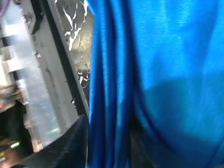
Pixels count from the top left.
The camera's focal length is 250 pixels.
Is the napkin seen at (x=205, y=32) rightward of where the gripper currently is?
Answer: yes
